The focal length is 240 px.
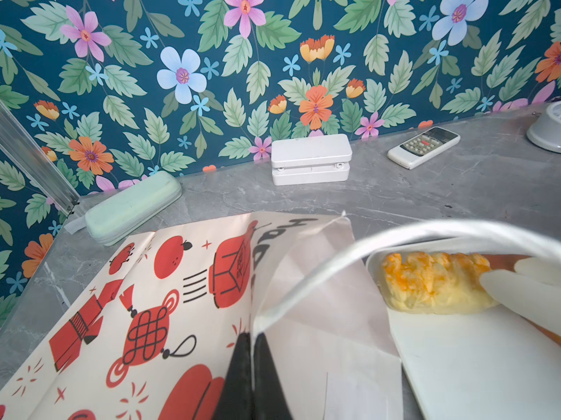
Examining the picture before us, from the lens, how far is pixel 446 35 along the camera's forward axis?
1.553 feet

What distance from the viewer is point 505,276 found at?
0.221 m

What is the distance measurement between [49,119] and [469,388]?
28.35 inches

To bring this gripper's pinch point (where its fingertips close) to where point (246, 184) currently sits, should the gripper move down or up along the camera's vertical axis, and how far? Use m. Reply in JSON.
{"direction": "up", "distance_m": 0.100}

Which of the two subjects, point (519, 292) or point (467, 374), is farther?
point (467, 374)

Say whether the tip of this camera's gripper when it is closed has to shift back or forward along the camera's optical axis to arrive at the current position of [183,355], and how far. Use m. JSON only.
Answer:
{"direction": "forward", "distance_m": 0.050}

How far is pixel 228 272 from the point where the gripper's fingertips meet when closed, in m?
0.082

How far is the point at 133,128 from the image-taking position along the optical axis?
0.453 m

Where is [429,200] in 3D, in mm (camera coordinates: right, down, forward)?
(235, -14, 407)

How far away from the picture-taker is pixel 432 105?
0.558 meters

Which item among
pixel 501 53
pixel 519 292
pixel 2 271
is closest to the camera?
pixel 519 292

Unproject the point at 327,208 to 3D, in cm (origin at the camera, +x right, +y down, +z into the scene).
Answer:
(7.6, -0.2, 41.1)

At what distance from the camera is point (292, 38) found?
16.62 inches

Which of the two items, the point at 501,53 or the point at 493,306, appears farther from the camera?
the point at 501,53

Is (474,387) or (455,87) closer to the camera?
(474,387)

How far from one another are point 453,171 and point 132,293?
1.686ft

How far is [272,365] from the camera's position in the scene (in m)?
0.076

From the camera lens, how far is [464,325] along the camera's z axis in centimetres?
27.6

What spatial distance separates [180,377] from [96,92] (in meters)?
0.488

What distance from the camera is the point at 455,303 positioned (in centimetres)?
26.1

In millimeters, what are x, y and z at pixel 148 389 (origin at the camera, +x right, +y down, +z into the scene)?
(-82, 105, 136)

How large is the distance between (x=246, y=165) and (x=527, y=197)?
463 mm

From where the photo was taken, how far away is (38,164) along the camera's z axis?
1.451 feet

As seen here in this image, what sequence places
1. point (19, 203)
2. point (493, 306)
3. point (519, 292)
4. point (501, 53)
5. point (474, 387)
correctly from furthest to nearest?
point (501, 53)
point (19, 203)
point (493, 306)
point (474, 387)
point (519, 292)

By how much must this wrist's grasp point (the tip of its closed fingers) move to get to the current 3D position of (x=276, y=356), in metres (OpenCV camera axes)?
(0.010, 0.011, 0.015)

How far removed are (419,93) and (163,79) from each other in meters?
0.518

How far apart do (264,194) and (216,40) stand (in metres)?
0.262
